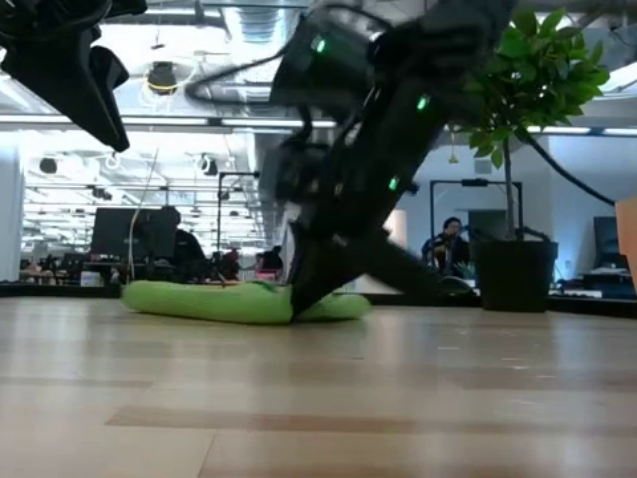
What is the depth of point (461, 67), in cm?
31.8
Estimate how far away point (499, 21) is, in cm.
31.9
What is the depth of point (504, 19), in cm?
32.0
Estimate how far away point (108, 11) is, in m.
0.339
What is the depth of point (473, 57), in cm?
31.4
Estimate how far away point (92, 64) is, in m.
0.349
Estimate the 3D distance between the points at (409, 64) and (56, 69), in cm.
26.4
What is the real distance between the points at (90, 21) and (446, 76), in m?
0.280
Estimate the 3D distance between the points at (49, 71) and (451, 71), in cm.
28.8
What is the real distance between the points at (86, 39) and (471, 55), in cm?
27.2
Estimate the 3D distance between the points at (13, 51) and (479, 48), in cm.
31.8
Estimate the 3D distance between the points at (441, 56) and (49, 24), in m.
0.269
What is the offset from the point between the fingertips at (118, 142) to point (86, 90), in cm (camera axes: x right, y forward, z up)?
-1.2, -2.9, 2.9
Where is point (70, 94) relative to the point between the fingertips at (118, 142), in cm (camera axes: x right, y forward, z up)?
-2.2, -3.0, 2.6
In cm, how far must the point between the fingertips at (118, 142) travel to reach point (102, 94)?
4.8
